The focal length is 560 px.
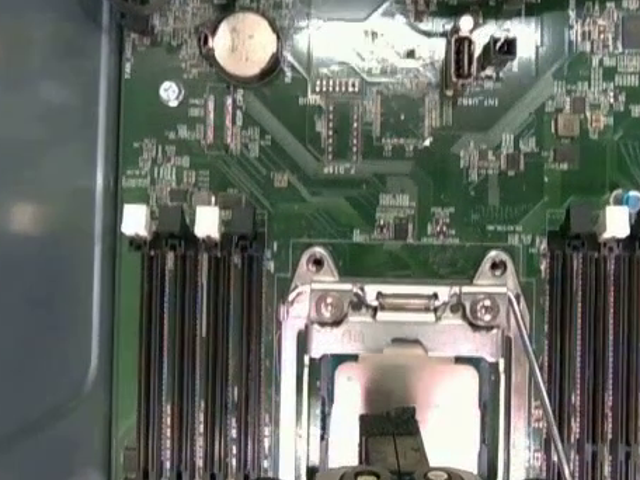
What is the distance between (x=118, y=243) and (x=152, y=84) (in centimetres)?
5.0

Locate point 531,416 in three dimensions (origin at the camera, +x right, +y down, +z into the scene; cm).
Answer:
(6.4, 5.3, 16.8)

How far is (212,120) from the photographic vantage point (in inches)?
6.87

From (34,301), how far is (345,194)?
0.291 ft

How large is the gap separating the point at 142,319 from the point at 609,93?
0.160 meters

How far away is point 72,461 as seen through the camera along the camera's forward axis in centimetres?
16.4

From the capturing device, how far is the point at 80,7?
15.5cm

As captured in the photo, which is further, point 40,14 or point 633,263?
point 633,263

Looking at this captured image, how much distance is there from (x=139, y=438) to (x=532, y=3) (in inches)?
7.16

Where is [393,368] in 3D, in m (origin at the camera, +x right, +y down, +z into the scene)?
(0.022, 0.038, 0.165)

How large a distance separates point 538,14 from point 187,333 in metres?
0.147

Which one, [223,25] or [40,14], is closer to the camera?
[40,14]

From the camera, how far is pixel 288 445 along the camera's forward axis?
17.4 centimetres

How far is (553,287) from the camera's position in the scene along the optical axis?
0.166m

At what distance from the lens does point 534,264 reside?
0.168 m

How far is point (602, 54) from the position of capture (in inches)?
6.48

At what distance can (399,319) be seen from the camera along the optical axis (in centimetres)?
16.6

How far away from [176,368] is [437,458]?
0.271 feet

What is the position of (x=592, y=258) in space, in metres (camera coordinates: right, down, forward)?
(0.082, 0.006, 0.162)

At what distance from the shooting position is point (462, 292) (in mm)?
165

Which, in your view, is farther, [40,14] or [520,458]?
[520,458]
